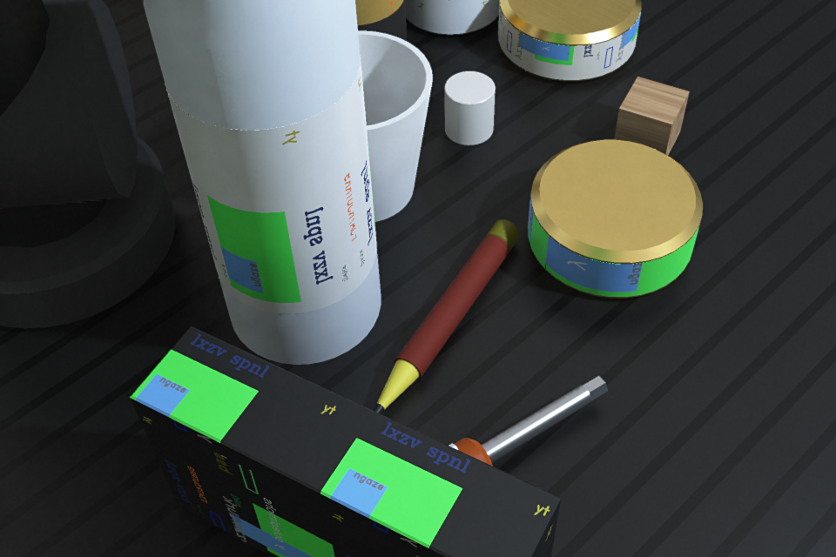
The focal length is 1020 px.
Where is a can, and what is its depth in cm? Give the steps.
Location: (614, 218)
Edge pixels: (531, 198), (695, 239)
Size in the image = sqrt((695 - 531)^2 + (239 - 198)^2) = 169 px
Physical size ≈ 8.2 cm
Depth = focal length * physical size / size in the image = 1020 * 8.2 / 169 = 49.5 cm
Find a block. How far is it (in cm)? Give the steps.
Location: (651, 115)
Edge pixels: (620, 106), (681, 124)
Size in the image = sqrt((681 - 620)^2 + (124 - 106)^2) = 64 px
Physical size ≈ 3.5 cm
Depth = focal length * physical size / size in the image = 1020 * 3.5 / 64 = 55.8 cm
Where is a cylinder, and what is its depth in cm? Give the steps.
Location: (469, 108)
Edge pixels: (469, 71), (469, 144)
Size in the image = 144 - 71 = 73 px
Physical size ≈ 4.1 cm
Depth = focal length * physical size / size in the image = 1020 * 4.1 / 73 = 57.3 cm
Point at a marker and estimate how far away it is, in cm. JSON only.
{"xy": [448, 311], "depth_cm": 48.9}
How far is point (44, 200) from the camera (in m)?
0.463
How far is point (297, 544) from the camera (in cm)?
39.9
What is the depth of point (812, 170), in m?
0.563
